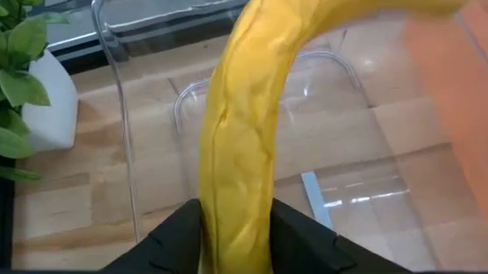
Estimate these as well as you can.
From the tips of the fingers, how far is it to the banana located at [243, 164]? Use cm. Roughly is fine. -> 3
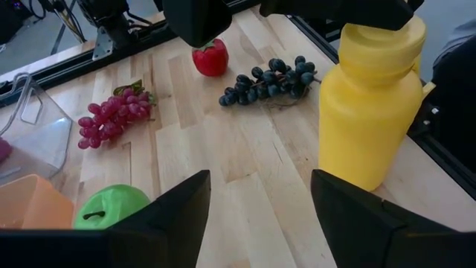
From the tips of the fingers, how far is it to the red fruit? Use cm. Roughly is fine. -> 34
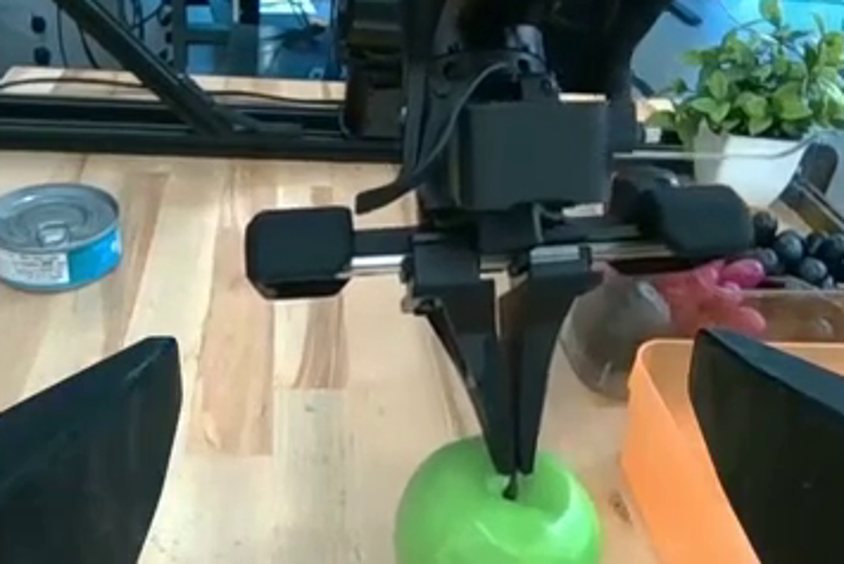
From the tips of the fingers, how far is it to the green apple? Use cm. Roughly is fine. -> 20
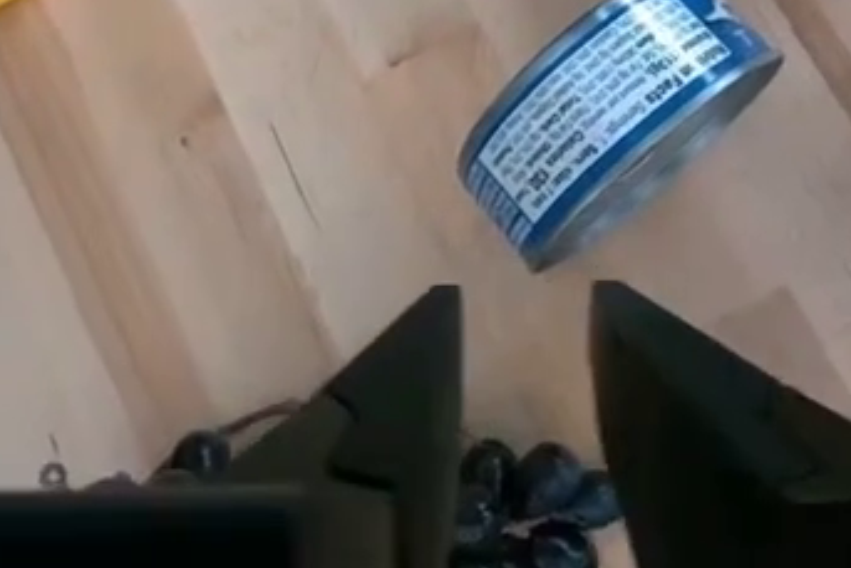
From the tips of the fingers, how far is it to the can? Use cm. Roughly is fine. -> 8
